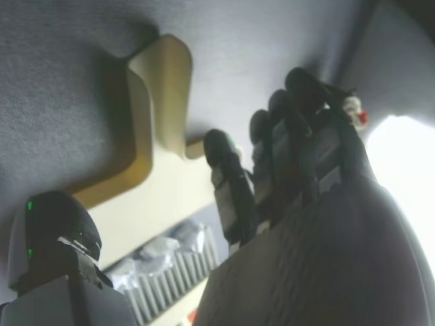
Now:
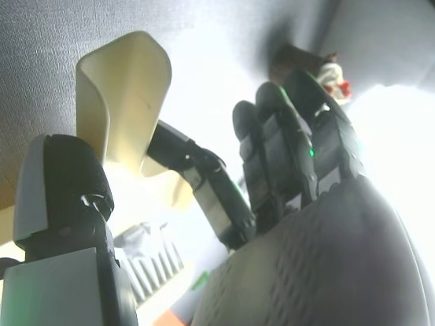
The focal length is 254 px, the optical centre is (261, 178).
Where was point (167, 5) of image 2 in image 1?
[235, 57]
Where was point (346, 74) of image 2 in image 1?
[365, 106]
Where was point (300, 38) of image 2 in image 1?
[325, 75]
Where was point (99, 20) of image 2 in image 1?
[193, 71]
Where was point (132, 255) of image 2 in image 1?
[181, 251]
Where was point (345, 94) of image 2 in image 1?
[363, 122]
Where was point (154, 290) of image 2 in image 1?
[190, 287]
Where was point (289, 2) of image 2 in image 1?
[318, 48]
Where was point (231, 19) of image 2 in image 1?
[275, 64]
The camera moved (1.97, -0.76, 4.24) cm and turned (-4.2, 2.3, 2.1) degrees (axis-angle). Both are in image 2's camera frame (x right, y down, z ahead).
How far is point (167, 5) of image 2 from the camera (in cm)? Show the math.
Same point in image 1: (235, 57)
Lens distortion: small
With the camera's turn undone = (235, 57) rotated by (4.2, -2.3, -2.1) degrees = (218, 34)
Disparity in x = 218 - 167 = 51 px
Pixels from centre = 218 - 261 = -43 px
Depth = (focal length · move right - pixels from centre · move ahead) / disparity = (254 · 1.97 - (-43) · 4.24) / 51 = (500.38 - (-182.32)) / 51 = 682.7 / 51 = 13.4 cm
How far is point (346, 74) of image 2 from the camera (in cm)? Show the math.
Same point in image 1: (365, 106)
Lens distortion: small
With the camera's turn undone = (365, 106) rotated by (4.2, -2.3, -2.1) degrees = (353, 83)
Disparity in y = 83 - 74 = 9 px, too small to triangulate
Depth ≈ 30.2 cm
